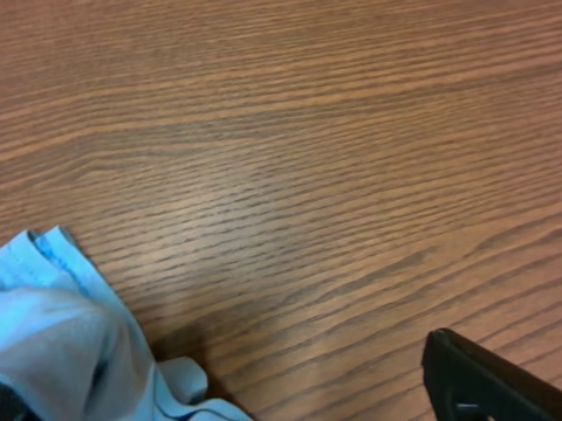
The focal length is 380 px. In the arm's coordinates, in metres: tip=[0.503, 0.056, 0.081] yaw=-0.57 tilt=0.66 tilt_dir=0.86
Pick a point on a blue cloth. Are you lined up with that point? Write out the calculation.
Blue cloth: pixel (76, 378)
Spot straight below the gripper: (234, 323)
Gap right in the picture ≈ -0.041 m
Gap up in the picture ≈ -0.008 m
Picture right, in the arm's axes = (cos(yaw), sin(yaw)) = (cos(-0.57), sin(-0.57)) = (0.842, -0.540)
Picture up, in the arm's axes = (-sin(yaw), cos(yaw)) = (0.540, 0.842)
Move = gap right * picture right + gap up * picture up = -0.041 * (0.842, -0.540) + (-0.008) * (0.540, 0.842) = (-0.039, 0.015) m
New position = tip + move = (0.503, 0.056) + (-0.039, 0.015) = (0.464, 0.071) m
Distance to move = sqrt((-0.039)^2 + 0.015^2) = 0.042 m
Lined up (within 0.02 m)? 0.042 >= 0.02, so no
